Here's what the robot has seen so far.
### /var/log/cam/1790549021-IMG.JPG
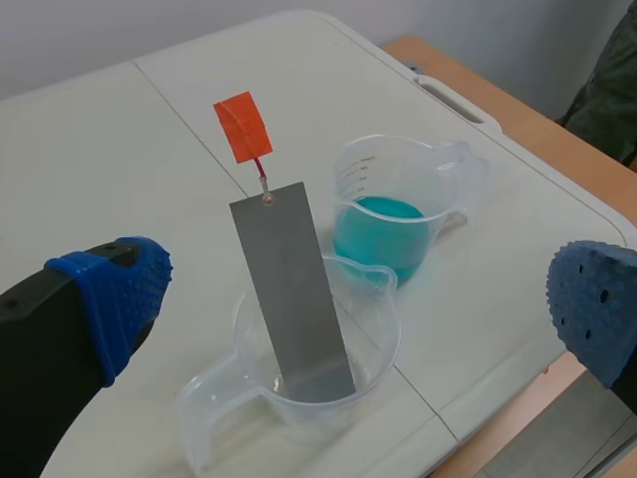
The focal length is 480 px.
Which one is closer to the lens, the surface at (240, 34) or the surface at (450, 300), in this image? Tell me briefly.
The surface at (450, 300), I think.
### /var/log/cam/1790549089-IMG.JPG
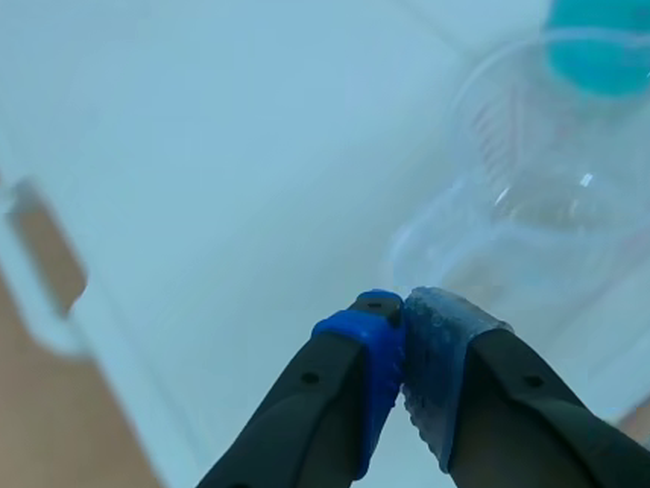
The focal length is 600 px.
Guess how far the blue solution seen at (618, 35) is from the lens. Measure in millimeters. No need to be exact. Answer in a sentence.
The depth is 309 mm.
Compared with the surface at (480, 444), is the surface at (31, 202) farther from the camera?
Yes.
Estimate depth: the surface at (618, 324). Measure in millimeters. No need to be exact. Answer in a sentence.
It's about 278 mm away.
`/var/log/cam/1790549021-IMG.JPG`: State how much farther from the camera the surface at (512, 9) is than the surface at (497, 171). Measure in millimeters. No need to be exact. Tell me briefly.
772 mm, approximately.
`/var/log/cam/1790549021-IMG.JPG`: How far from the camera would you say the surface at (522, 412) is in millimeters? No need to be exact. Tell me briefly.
527 mm from the camera.
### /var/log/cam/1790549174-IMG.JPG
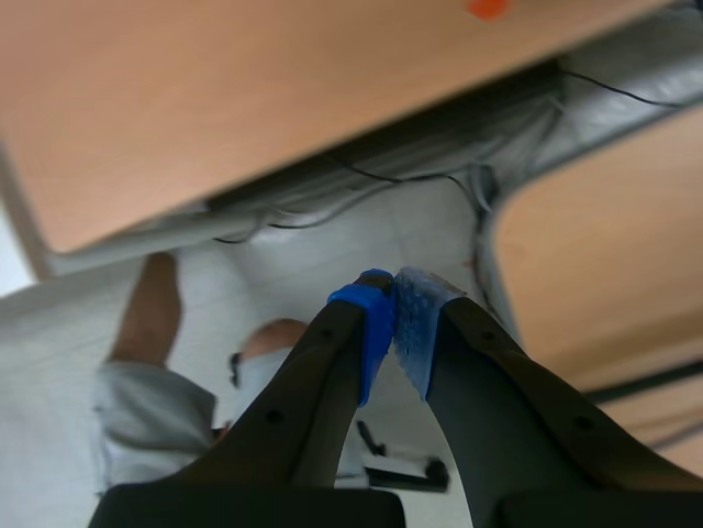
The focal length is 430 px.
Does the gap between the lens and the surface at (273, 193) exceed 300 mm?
Yes.
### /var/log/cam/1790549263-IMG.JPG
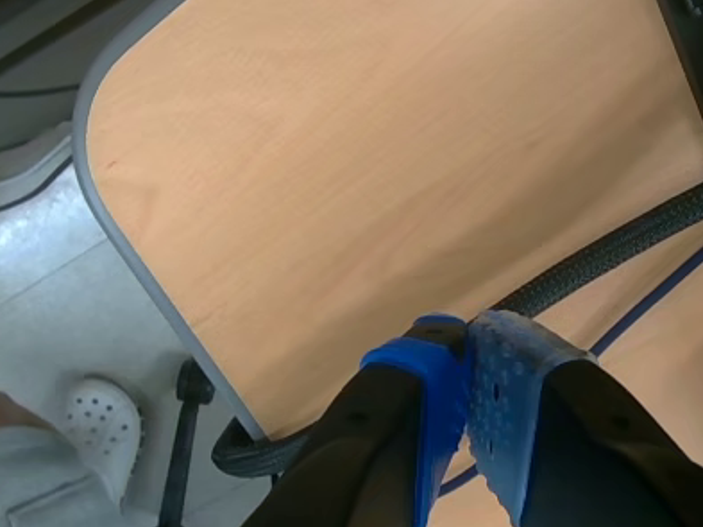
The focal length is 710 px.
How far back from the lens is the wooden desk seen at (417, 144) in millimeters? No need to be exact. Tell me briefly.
296 mm from the camera.
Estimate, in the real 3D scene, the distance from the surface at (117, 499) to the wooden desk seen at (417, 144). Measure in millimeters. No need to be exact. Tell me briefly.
roughly 965 mm
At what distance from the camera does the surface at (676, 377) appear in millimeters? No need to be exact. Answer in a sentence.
I'd estimate 320 mm.
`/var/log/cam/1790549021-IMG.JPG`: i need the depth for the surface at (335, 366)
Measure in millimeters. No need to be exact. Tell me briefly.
324 mm.
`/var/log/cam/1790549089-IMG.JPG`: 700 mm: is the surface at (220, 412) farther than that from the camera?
No.
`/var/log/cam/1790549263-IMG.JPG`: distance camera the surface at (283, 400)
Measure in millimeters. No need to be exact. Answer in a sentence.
The camera is 327 mm from the surface at (283, 400).
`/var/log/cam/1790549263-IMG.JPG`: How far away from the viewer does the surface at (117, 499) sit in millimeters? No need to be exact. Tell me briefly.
Looks like 1080 mm.
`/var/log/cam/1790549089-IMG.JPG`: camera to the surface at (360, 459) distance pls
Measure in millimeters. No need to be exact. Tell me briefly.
Approximately 111 mm.
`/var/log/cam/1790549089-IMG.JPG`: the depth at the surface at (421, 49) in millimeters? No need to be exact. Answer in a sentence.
It's roughly 390 mm from the lens.
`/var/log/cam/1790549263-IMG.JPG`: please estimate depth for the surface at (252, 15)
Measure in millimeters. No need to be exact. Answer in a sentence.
The camera is 286 mm from the surface at (252, 15).
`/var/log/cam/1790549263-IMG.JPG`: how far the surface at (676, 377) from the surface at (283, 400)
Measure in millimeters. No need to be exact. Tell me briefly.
Best guess: 186 mm.
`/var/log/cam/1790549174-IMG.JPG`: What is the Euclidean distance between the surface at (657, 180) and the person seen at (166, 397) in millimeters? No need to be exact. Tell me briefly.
756 mm
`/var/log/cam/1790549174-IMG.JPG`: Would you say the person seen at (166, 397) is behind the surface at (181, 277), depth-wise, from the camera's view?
No.
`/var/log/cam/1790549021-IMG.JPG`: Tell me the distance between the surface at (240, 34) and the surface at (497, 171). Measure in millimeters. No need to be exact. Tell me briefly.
Close to 382 mm.
